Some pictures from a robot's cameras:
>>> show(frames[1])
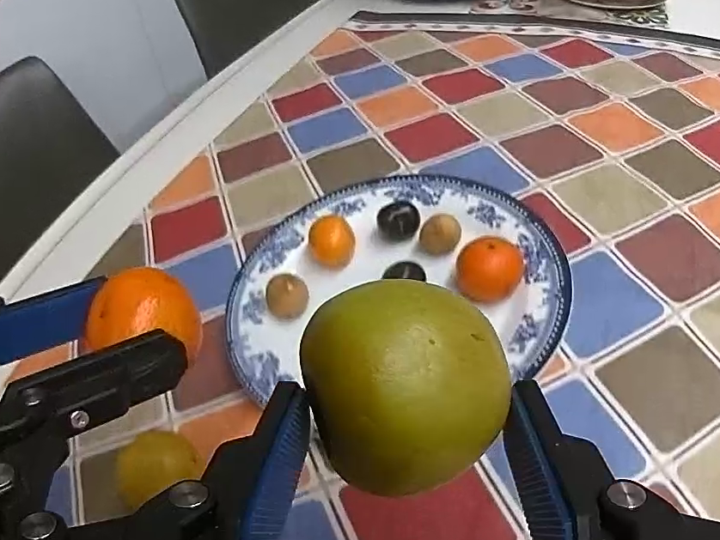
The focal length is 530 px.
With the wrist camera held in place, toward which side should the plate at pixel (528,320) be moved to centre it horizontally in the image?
Left
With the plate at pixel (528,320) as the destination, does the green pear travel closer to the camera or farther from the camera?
Farther
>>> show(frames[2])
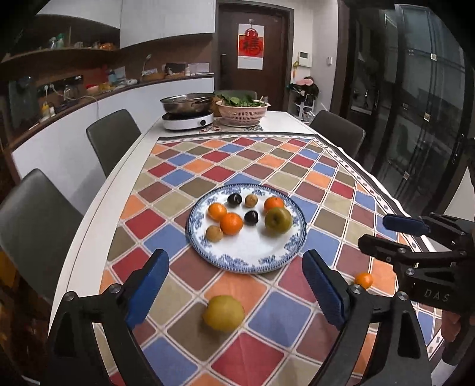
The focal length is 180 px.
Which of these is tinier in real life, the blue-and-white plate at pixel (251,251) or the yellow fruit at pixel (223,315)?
The yellow fruit
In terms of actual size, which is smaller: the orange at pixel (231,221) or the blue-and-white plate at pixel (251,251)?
The orange
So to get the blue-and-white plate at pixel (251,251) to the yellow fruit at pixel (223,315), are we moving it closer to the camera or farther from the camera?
Closer
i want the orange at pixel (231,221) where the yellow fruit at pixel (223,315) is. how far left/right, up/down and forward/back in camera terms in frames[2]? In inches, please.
0.3 in to the left, 3.7 in down, 4.9 in back
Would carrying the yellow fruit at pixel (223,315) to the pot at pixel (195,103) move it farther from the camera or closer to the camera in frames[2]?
Farther
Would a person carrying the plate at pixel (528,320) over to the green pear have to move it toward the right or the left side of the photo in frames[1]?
Left
